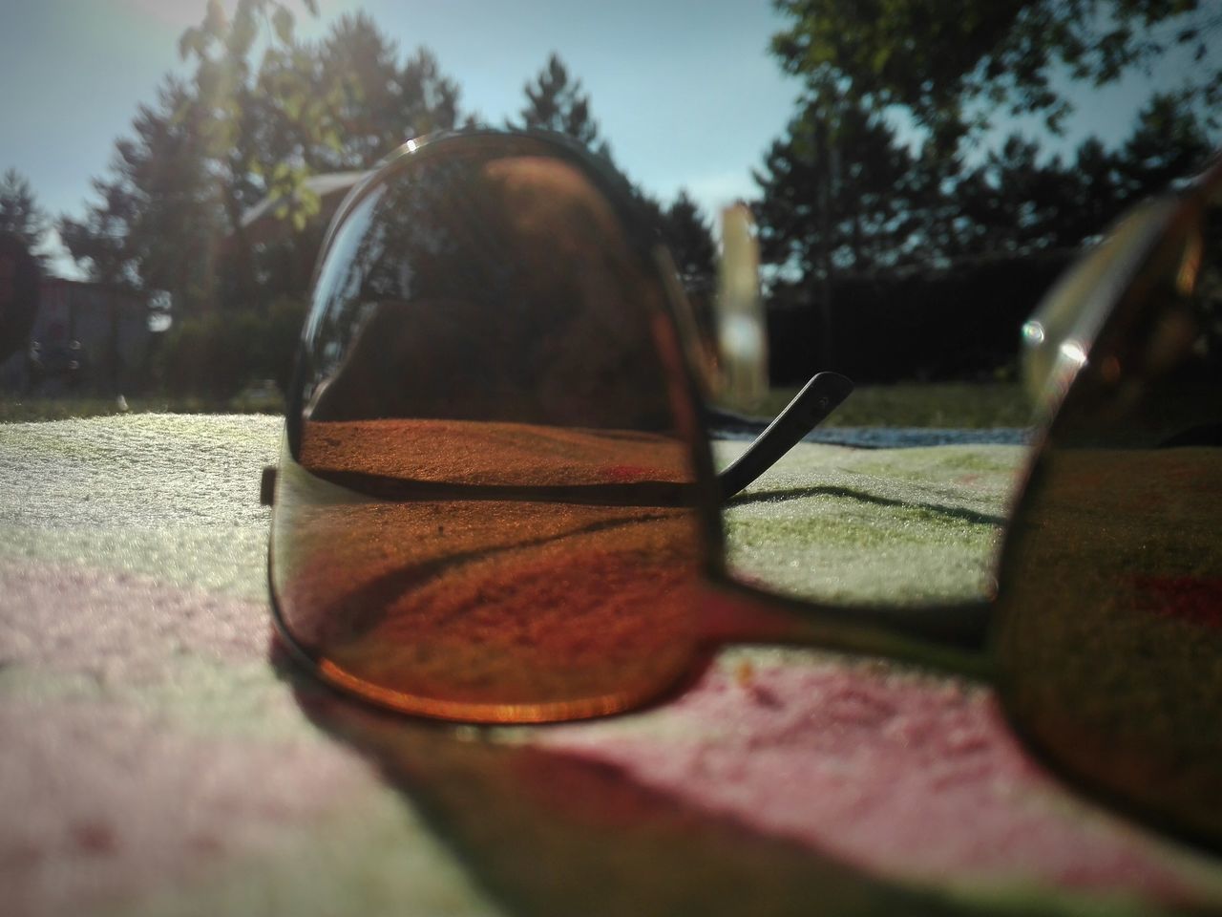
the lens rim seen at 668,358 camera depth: 3.5 inches
